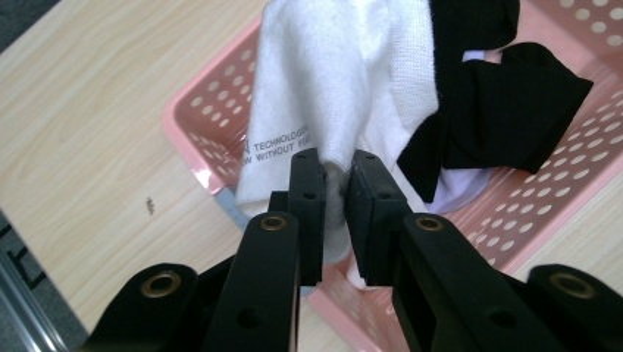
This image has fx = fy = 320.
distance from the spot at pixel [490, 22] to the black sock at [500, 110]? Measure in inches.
Roughly 3 in
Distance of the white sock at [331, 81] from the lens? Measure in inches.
Roughly 4 in
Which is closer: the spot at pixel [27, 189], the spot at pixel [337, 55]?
The spot at pixel [337, 55]
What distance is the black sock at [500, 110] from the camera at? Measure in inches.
Roughly 9 in
